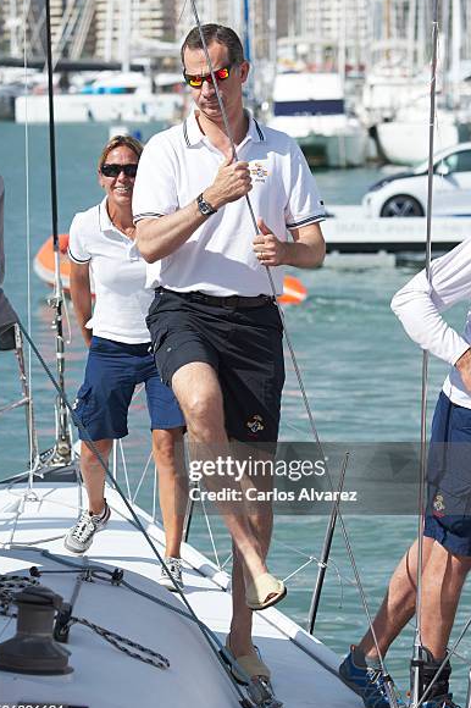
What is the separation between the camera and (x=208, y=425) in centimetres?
748

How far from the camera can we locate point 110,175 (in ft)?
34.4

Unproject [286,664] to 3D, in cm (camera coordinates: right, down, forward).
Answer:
(14, 87, 836)

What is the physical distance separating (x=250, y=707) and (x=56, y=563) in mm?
837

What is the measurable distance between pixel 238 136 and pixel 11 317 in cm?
113

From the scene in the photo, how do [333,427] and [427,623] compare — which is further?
[333,427]

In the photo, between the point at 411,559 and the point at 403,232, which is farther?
the point at 403,232

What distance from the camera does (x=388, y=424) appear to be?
73.6 ft

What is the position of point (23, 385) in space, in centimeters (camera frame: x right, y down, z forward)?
(-80, 12, 1124)

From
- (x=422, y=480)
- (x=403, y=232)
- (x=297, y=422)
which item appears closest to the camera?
(x=422, y=480)

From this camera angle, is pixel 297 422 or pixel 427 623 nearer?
pixel 427 623

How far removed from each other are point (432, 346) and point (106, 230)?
3.51 metres

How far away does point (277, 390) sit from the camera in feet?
26.1

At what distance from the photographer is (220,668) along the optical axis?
7.56 m

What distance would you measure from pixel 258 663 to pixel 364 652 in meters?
0.29

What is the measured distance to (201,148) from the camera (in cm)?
795

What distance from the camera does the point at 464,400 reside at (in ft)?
25.0

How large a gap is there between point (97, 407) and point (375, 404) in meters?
13.5

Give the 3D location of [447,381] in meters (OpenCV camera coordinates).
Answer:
(0.55, 0.07, 7.77)

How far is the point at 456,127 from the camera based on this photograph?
3000 inches

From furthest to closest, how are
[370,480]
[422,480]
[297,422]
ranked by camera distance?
[297,422] > [370,480] > [422,480]

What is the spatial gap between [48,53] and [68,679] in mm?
4860

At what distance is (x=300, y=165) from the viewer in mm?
8055
